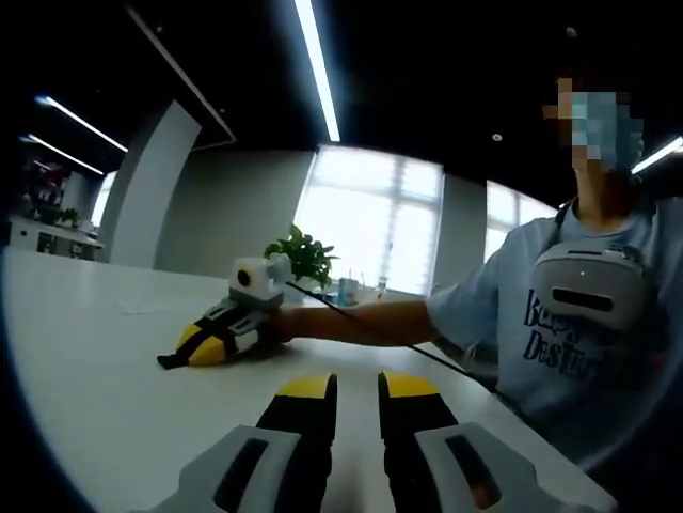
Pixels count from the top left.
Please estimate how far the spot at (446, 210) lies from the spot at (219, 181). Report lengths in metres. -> 3.03 metres
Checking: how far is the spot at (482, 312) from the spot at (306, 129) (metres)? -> 3.16 metres
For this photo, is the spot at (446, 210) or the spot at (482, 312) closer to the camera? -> The spot at (482, 312)
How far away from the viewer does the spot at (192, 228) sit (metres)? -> 2.53 metres
